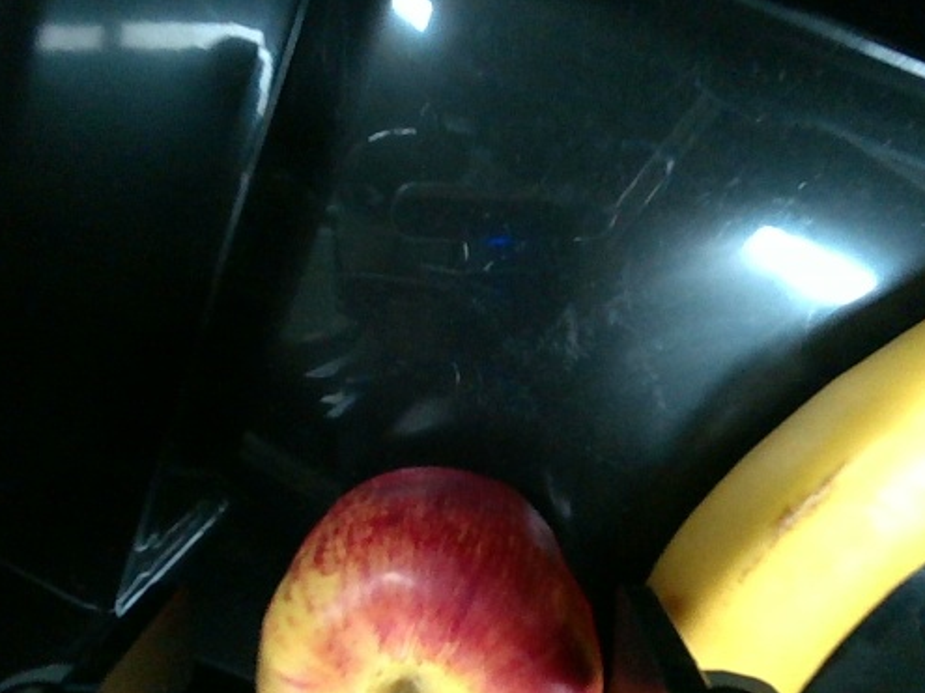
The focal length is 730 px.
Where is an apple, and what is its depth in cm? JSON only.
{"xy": [430, 637], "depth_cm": 13.0}
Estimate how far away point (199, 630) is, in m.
0.208
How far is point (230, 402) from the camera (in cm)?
19.3
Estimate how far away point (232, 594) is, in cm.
20.4
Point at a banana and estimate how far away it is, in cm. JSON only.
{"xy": [875, 503], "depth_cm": 14.8}
